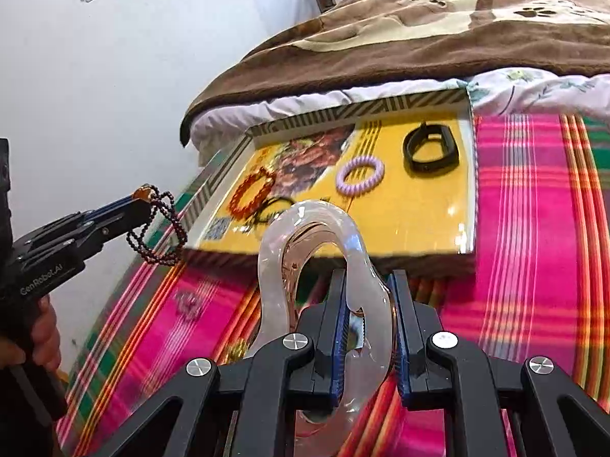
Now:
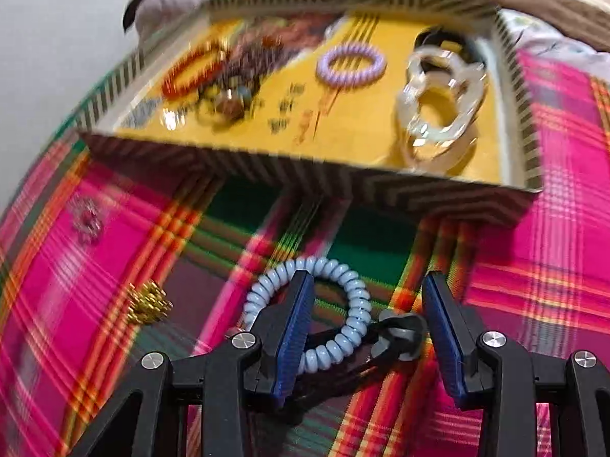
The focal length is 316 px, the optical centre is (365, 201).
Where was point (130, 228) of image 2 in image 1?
[222, 308]
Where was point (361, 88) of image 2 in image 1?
[367, 193]
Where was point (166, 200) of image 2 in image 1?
[245, 289]
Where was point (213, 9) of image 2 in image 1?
[256, 135]
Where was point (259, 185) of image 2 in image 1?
[303, 276]
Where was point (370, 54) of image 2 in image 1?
[372, 162]
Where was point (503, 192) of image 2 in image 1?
[446, 256]
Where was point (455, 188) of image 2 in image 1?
[414, 259]
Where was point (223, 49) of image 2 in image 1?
[269, 175]
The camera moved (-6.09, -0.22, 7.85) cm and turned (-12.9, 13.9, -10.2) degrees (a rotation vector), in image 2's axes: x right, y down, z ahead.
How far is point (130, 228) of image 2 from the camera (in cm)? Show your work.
In image 1: (222, 308)
Lens distortion: too large to triangulate
Depth ~ 15.7 cm
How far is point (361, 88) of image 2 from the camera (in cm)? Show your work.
In image 1: (367, 193)
Lens distortion: small
Corrected for the turn = (367, 193) rotated by (12.9, -13.9, 10.2) degrees = (296, 112)
Parallax in x = 296 - 361 = -65 px
Pixels from centre = 296 - 365 = -69 px
Depth = (focal length * move right - pixels from centre * move ahead) / parallax = (316 * (-6.09) - (-69) * 7.85) / (-65) = (-1924.44 - (-541.65)) / (-65) = -1382.79 / (-65) = 21.3 cm
